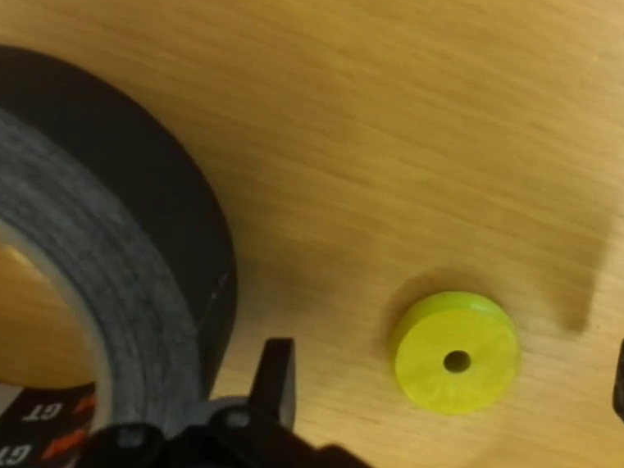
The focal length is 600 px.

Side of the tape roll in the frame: left.
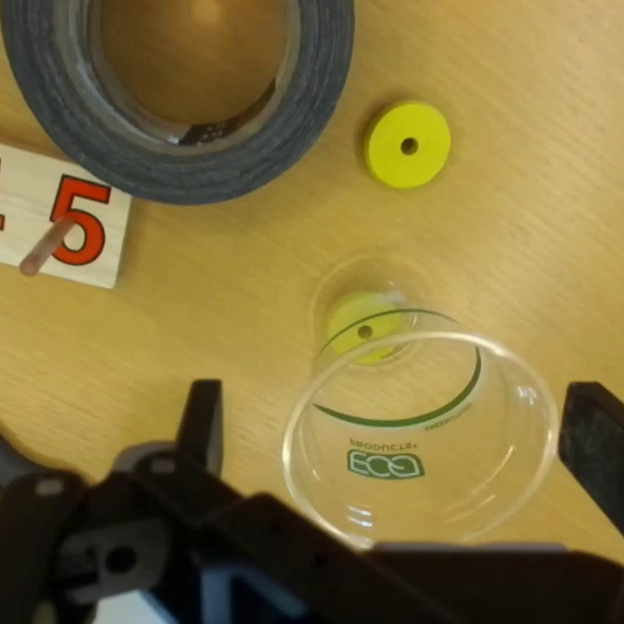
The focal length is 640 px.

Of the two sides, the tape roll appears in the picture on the left.
